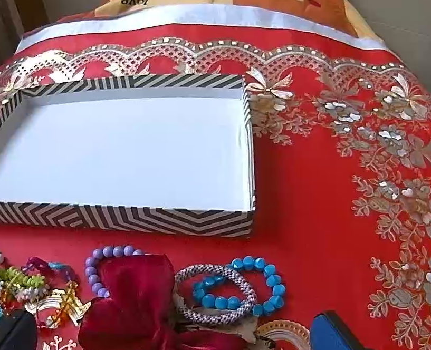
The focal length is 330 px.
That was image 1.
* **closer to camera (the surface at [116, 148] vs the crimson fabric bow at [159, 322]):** the crimson fabric bow at [159, 322]
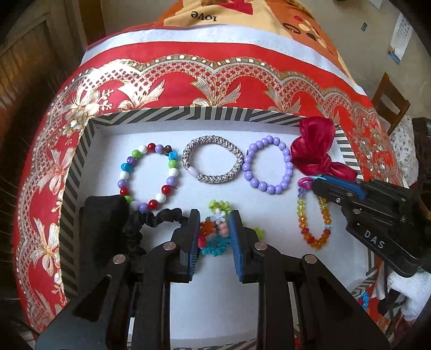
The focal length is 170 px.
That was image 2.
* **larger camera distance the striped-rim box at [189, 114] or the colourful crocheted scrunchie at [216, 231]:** the striped-rim box
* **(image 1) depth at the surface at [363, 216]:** 29.6 cm
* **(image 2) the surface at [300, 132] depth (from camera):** 17.8 cm
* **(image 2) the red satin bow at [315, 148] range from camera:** 16.9 cm
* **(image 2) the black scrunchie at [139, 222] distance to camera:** 11.8 cm
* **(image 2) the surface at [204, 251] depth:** 12.8 cm
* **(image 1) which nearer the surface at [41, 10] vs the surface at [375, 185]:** the surface at [375, 185]
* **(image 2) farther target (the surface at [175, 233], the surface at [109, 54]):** the surface at [109, 54]
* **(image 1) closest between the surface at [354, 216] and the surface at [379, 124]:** the surface at [354, 216]
